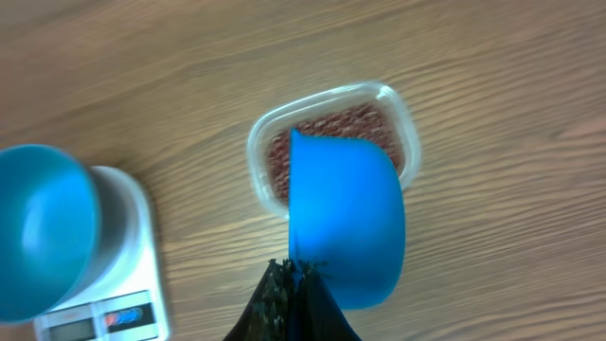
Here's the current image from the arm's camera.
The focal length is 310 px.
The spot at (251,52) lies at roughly 40 cm from the camera.
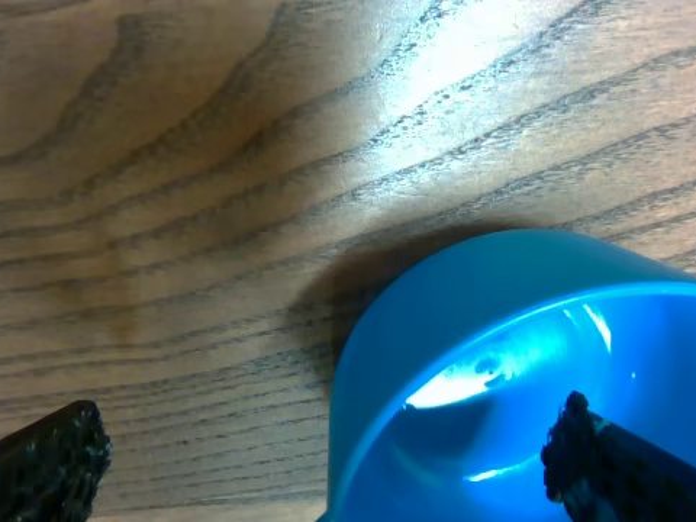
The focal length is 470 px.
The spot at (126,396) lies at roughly 12 cm from the camera.
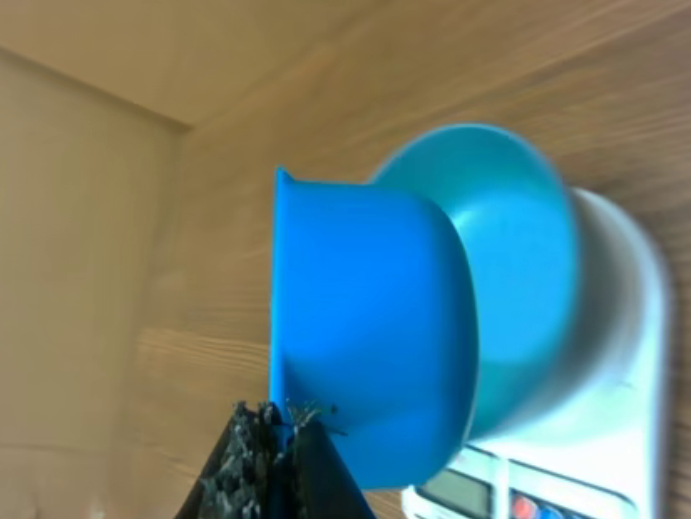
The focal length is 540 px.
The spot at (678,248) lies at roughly 30 cm from the camera.
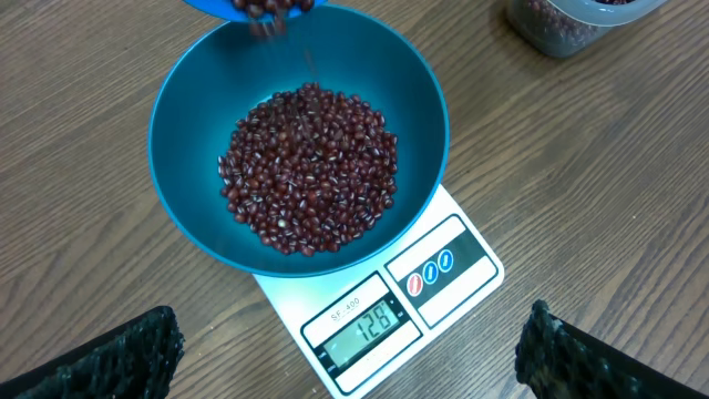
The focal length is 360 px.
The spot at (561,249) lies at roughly 29 cm from the camera.
